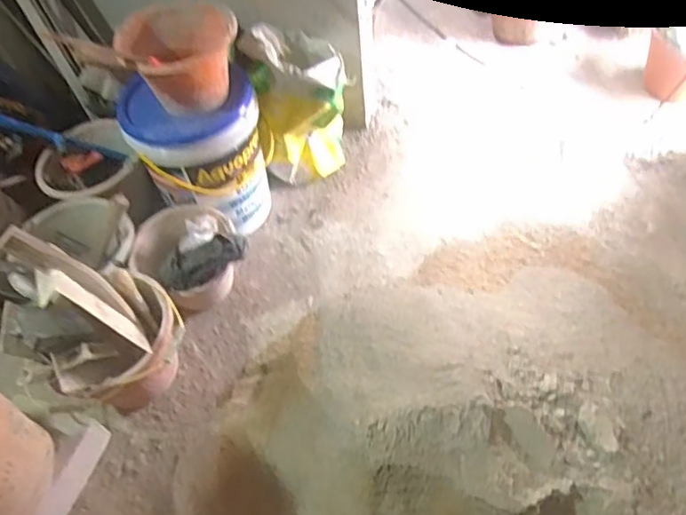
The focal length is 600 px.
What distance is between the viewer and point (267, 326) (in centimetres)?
143.4

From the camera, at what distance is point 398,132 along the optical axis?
177.8 cm

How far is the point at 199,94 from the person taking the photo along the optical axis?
1.26 metres

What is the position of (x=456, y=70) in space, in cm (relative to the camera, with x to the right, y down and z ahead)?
(36.1, -59.5, 190.9)

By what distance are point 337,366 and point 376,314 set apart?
17.7 centimetres

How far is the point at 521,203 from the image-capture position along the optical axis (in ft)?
5.28

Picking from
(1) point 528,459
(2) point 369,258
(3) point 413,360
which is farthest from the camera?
(2) point 369,258

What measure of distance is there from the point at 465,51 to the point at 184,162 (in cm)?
107.0

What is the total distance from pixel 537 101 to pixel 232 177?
985 millimetres

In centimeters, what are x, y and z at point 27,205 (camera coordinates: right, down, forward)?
(-83.9, -13.8, 159.7)

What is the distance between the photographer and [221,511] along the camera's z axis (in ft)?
3.95

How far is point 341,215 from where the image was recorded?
1.62 m

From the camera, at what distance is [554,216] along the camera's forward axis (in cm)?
157.2

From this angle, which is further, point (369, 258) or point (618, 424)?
point (369, 258)

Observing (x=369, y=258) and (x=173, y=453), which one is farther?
(x=369, y=258)

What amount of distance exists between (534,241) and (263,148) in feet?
2.37

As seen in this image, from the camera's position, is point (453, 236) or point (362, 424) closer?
point (362, 424)

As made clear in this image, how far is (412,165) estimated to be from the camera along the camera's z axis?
5.672 ft

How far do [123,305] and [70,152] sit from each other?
575 mm

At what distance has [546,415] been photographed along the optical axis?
108.3 centimetres

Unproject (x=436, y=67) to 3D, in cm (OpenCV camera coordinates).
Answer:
(29.9, -60.7, 191.1)

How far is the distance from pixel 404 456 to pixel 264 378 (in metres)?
0.43

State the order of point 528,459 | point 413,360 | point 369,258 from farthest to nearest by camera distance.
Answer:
point 369,258 → point 413,360 → point 528,459
